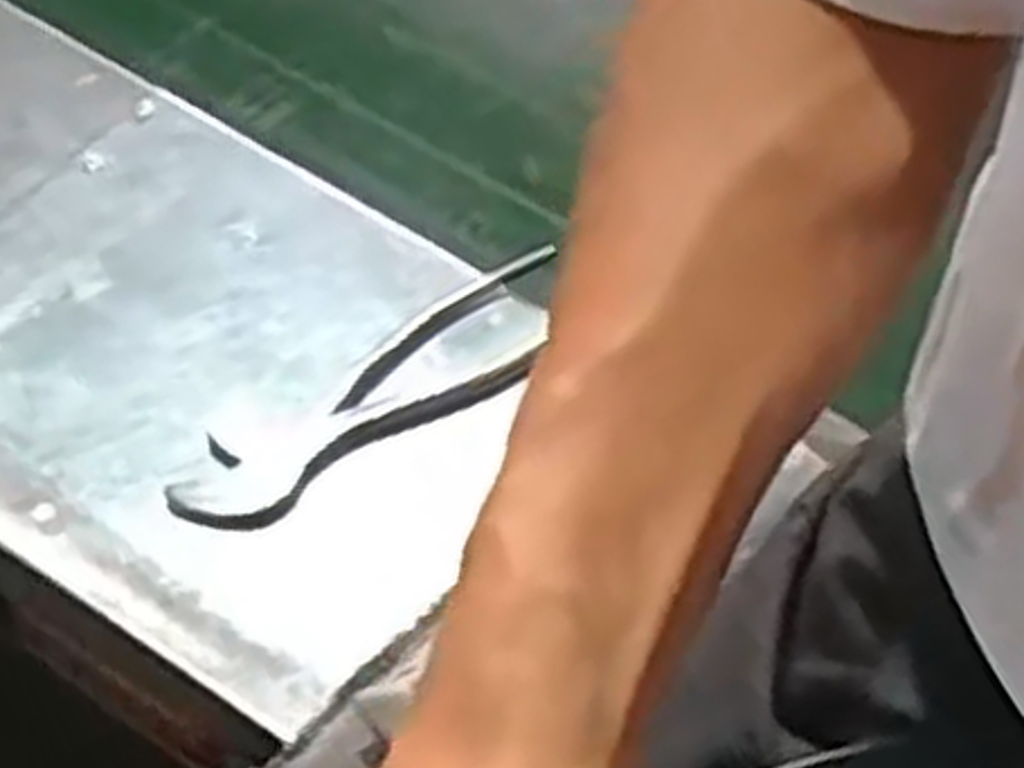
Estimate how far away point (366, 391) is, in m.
0.669
